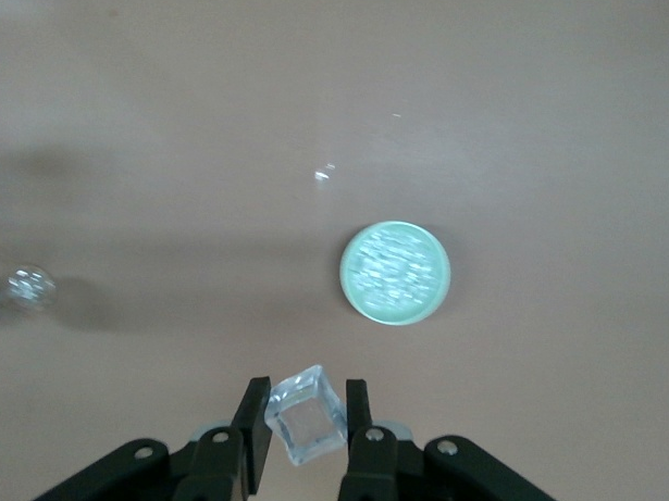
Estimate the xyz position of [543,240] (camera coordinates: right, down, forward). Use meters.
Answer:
(0.287, -0.013, 0.575)

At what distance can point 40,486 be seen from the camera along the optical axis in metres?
0.672

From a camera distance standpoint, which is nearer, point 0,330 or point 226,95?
point 226,95

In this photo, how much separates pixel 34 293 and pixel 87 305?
0.082 meters

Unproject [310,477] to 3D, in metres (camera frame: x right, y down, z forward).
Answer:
(-0.037, 0.348, 0.641)

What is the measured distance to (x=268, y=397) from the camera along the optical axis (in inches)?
5.94

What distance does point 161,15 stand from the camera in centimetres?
56.7

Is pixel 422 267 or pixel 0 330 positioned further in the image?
pixel 0 330

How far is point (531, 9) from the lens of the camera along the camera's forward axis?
539 millimetres

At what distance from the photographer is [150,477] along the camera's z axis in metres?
0.104

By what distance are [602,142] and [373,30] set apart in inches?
13.33

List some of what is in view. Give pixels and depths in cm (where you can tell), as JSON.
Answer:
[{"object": "small chip", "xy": [323, 174], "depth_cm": 58.2}, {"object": "clear ice cube", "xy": [305, 418]}]

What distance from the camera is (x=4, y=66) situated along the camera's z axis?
58.8 cm

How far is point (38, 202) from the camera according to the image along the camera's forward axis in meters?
0.611

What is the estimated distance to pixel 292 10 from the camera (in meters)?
0.556

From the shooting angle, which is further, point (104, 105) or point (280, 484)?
point (280, 484)

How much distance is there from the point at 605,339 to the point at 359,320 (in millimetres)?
347

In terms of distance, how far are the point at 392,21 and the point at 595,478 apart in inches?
28.06
